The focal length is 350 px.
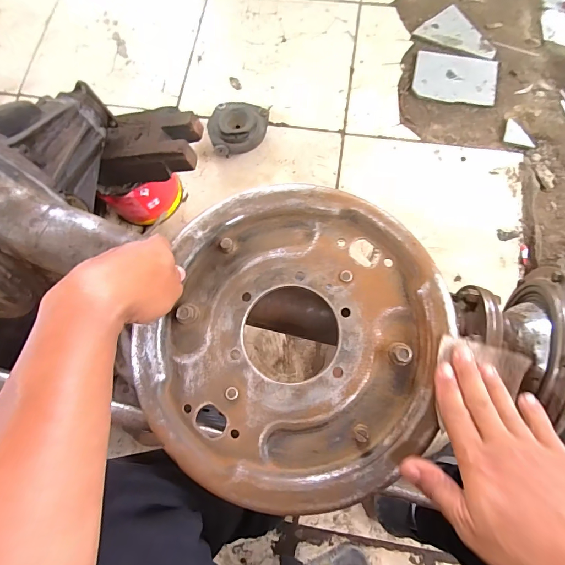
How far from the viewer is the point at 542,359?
1.137 ft

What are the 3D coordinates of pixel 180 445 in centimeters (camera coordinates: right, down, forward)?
(-9.2, 14.6, 31.8)

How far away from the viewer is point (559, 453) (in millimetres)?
255

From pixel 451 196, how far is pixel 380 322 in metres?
0.54

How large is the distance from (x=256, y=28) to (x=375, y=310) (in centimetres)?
88.2

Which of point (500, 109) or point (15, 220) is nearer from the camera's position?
point (15, 220)

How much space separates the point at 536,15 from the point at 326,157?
26.49 inches

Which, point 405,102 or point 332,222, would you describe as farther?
point 405,102

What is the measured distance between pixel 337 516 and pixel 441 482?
1.424 ft

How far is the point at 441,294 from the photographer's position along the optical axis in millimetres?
335

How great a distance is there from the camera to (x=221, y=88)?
0.85 metres

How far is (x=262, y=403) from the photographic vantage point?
13.11 inches

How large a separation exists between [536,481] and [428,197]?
0.62 metres

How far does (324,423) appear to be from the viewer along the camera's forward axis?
0.33 metres

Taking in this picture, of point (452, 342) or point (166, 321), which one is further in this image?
point (166, 321)

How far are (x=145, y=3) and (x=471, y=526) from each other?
4.031ft

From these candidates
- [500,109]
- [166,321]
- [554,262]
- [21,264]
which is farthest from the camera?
[500,109]

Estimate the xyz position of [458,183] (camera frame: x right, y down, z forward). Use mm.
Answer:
(383, -216, 769)

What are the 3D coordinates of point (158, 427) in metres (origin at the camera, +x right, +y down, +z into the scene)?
(-0.112, 0.131, 0.321)

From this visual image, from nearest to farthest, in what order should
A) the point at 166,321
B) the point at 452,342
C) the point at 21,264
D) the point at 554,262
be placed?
the point at 452,342
the point at 166,321
the point at 21,264
the point at 554,262

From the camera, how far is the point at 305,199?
361 millimetres

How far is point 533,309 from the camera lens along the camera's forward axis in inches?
14.85

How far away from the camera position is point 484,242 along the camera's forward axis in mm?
735
